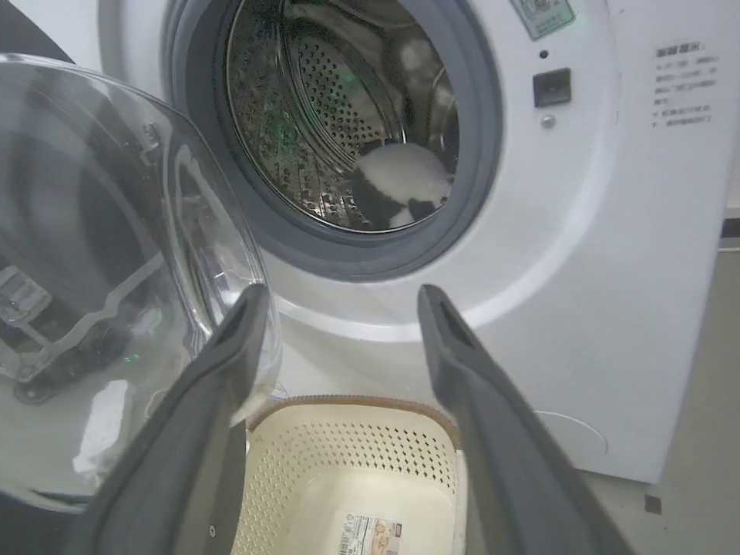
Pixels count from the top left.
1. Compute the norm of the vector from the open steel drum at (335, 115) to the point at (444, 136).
Just about 20.9 cm.
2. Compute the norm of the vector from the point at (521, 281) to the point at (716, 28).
Just about 21.1 cm.
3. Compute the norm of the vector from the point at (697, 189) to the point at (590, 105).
Just about 8.4 cm.
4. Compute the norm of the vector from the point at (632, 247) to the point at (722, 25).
Just about 14.1 cm.
